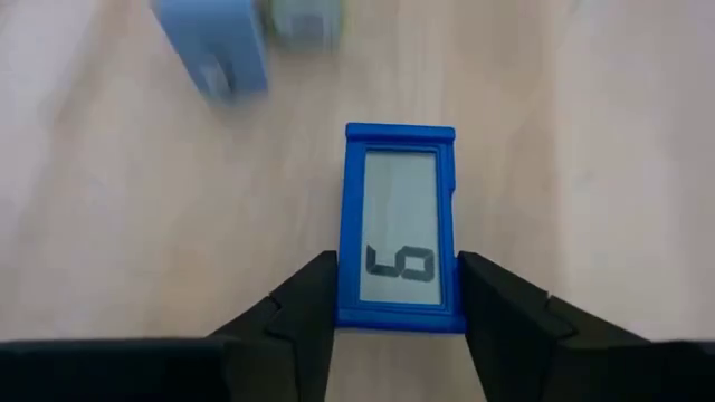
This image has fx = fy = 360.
how wide the grey display is?
2.1 cm
Actual length of the grey display, please.
A) 1.4 cm
B) 4.4 cm
C) 7.8 cm
D) 2.5 cm
B) 4.4 cm
What's the range from the camera to the grey display?
A) 7.0 cm
B) 10.2 cm
C) 4.8 cm
B) 10.2 cm
